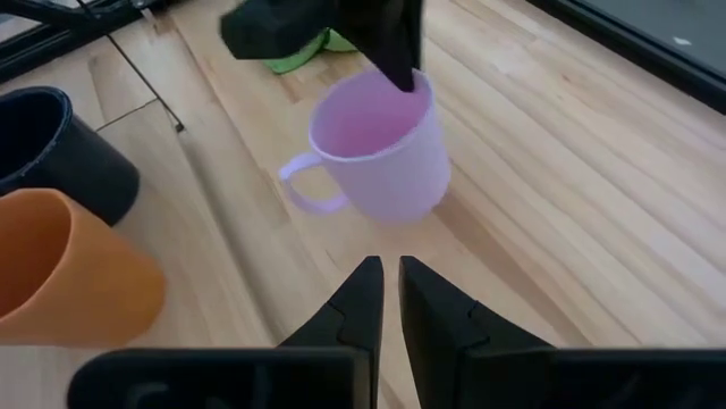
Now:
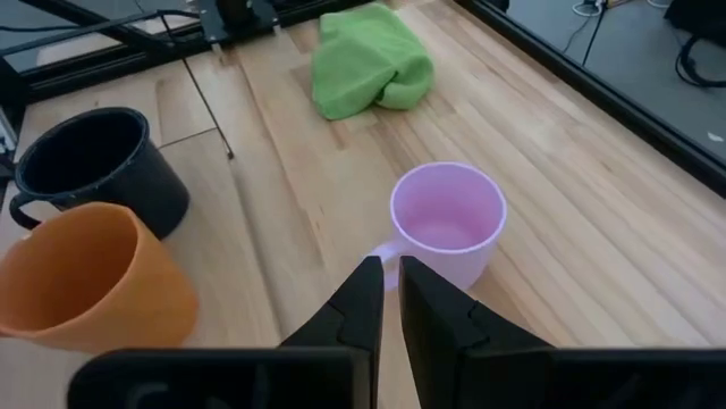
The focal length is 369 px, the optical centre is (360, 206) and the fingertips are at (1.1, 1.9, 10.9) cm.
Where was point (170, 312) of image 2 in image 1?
[131, 295]
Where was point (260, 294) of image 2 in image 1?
[227, 263]
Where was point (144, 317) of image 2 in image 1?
[99, 303]
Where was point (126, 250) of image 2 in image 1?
[60, 236]
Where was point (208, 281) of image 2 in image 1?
[175, 258]
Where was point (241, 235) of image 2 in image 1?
[199, 206]
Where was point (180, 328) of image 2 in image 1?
[148, 310]
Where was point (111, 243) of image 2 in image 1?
[43, 230]
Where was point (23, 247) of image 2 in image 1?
out of view
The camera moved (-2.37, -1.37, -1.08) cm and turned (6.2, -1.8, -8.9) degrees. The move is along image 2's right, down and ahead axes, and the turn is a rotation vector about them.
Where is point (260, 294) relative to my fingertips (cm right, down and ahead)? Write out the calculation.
Same point in image 1: (227, 263)
Lens distortion: small
Corrected for the turn = (227, 263) rotated by (-6.2, 1.8, 8.9) degrees = (227, 283)
Disparity in x = 227 - 260 = -33 px
Pixels from centre = 227 - 360 = -133 px
Depth = (focal length * move right - pixels from centre * move ahead) / disparity = (369 * (-2.37) - (-133) * (-1.08)) / (-33) = (-874.53 - 143.64) / (-33) = -1018.17 / (-33) = 30.9 cm
Right of the camera = (x - centre x) * depth / focal length = (260 - 360) * 30.9 / 369 = -8.4 cm
Down from the camera = (y - centre y) * depth / focal length = (294 - 206) * 30.9 / 369 = 7.4 cm
Offset = (right, down, depth) - fingertips = (-8.4, 7.4, 30.9) - (1.1, 1.9, 10.9) = (-9.5, 5.5, 20.0) cm
Between the fingers? no
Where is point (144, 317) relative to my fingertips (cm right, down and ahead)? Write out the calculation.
Same point in image 1: (99, 303)
Lens distortion: small
Corrected for the turn = (99, 303) rotated by (-6.2, 1.8, 8.9) degrees = (94, 303)
Disparity in x = 94 - 144 = -50 px
Pixels from centre = 94 - 360 = -266 px
Depth = (focal length * move right - pixels from centre * move ahead) / disparity = (369 * (-2.37) - (-266) * (-1.08)) / (-50) = (-874.53 - 287.28) / (-50) = -1161.81 / (-50) = 23.2 cm
Right of the camera = (x - centre x) * depth / focal length = (144 - 360) * 23.2 / 369 = -13.6 cm
Down from the camera = (y - centre y) * depth / focal length = (317 - 206) * 23.2 / 369 = 7.0 cm
Offset = (right, down, depth) - fingertips = (-13.6, 7.0, 23.2) - (1.1, 1.9, 10.9) = (-14.7, 5.1, 12.3) cm
Between the fingers? no
